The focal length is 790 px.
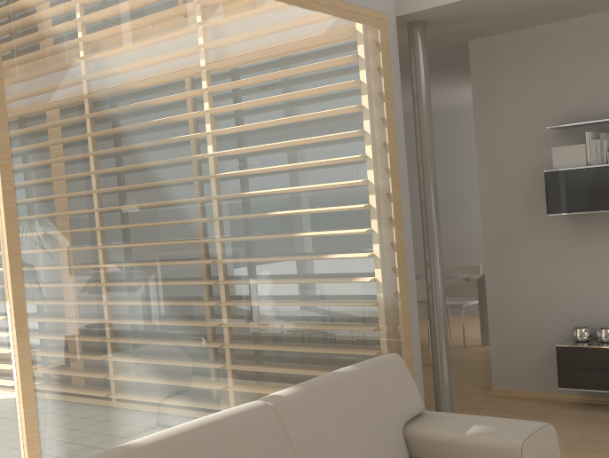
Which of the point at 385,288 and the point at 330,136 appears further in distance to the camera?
the point at 385,288

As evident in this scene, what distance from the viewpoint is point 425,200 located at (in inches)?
204

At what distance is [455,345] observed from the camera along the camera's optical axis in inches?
322

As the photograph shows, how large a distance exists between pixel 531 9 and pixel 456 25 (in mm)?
533

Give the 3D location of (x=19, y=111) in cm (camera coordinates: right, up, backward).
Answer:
(-104, 43, -297)

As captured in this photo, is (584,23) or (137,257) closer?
(137,257)

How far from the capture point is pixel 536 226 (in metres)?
5.65

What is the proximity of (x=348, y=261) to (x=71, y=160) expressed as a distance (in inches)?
73.0

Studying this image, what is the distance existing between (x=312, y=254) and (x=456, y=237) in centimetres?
637

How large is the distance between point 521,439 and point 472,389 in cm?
333

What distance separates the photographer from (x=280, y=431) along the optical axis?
2703 mm

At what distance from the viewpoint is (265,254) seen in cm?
396

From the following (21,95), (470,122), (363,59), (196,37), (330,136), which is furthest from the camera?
(470,122)

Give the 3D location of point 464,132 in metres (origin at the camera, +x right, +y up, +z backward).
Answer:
(2.09, 1.25, -10.15)

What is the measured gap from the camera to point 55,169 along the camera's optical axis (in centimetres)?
307

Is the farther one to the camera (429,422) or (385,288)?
(385,288)

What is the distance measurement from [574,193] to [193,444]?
358cm

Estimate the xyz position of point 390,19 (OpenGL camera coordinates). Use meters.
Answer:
(0.55, 1.32, -4.98)

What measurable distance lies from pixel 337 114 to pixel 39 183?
195 cm

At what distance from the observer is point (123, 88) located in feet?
11.0

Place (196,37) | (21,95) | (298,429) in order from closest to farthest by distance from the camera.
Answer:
(298,429)
(21,95)
(196,37)

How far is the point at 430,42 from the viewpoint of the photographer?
231 inches

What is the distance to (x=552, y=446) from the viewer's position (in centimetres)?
310
